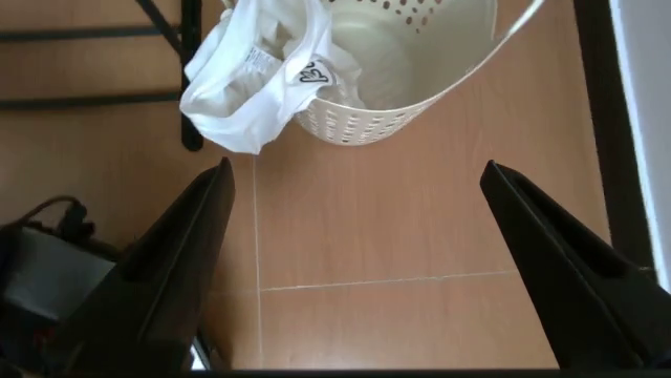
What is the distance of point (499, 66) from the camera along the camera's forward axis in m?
0.813

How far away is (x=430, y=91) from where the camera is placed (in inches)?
25.81

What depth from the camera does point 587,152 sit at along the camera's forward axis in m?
0.789

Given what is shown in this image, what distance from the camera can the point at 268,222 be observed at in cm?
73.8

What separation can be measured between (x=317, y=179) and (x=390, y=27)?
0.386 meters

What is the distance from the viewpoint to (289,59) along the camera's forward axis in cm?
39.8

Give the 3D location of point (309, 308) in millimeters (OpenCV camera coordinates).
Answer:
(-50, 247, 711)

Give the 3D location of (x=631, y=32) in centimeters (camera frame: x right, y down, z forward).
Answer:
(64.6, -34.3, 72.9)

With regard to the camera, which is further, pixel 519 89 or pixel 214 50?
pixel 519 89

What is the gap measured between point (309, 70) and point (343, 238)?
1.310 ft

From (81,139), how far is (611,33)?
1.230 m

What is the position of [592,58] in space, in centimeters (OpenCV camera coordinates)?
(63.1, -32.1, 81.7)

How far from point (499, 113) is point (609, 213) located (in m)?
0.337

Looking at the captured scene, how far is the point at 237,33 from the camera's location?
1.319ft

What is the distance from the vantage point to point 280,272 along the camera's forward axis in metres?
0.723

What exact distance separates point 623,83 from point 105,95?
1.168m

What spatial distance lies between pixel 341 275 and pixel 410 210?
0.677 ft

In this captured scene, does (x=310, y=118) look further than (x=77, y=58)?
No

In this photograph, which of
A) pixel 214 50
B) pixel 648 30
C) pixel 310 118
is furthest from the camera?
pixel 648 30

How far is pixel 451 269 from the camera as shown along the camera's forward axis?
0.732 metres

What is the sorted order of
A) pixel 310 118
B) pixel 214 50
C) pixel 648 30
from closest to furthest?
1. pixel 214 50
2. pixel 310 118
3. pixel 648 30

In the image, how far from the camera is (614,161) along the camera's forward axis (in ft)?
2.541
